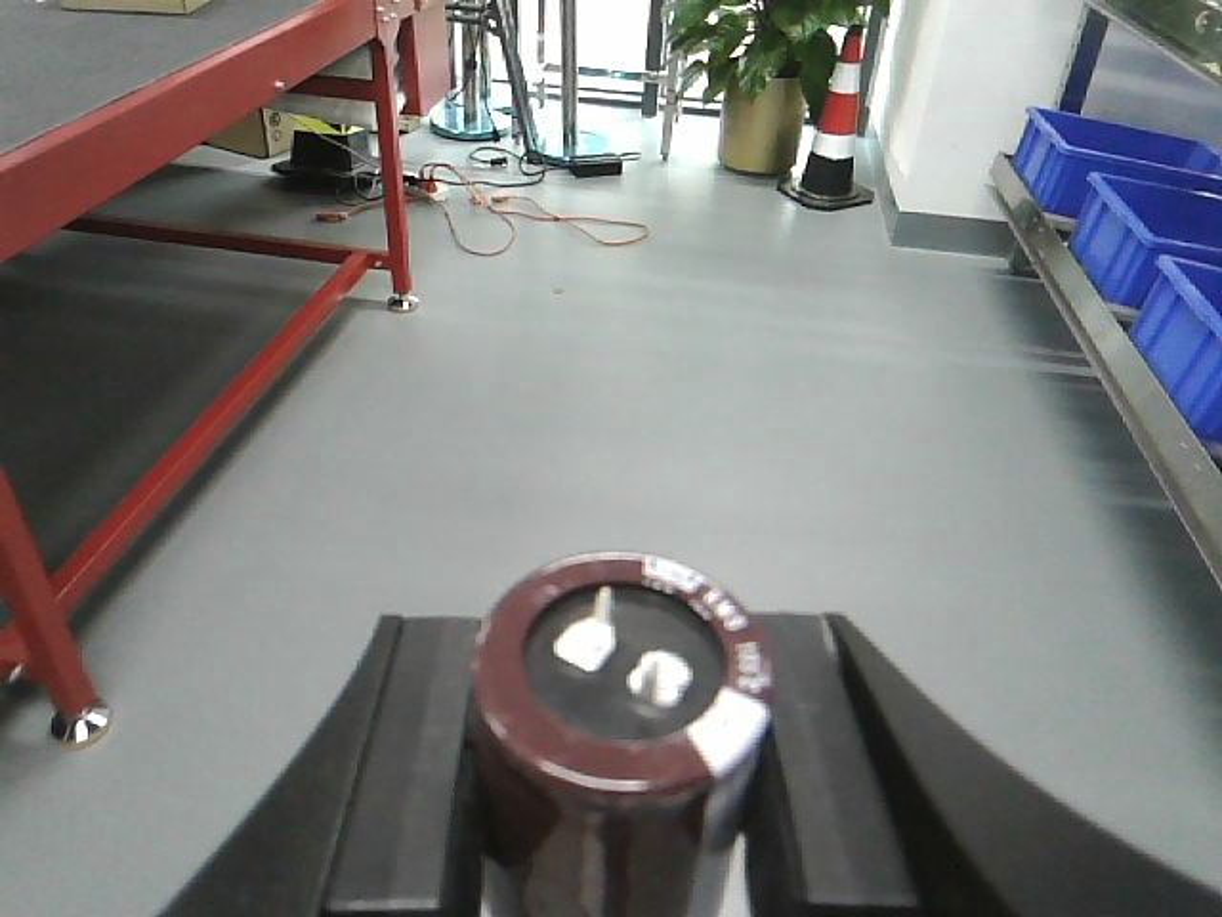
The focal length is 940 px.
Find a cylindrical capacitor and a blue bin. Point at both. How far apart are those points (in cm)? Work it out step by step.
Cylindrical capacitor: at (625, 669), depth ~ 9.5 cm
Blue bin: at (1177, 329), depth ~ 151.0 cm
Gap in the image plane ~ 91.3 cm
Depth gap = 151.0 - 9.5 = 141.5 cm
Distance = sqrt(gap in the image plane**2 + depth gap**2) = sqrt(91.3**2 + 141.5**2) = 168.4 cm
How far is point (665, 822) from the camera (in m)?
0.088
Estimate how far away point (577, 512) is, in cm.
175.4
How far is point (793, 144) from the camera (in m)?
3.118
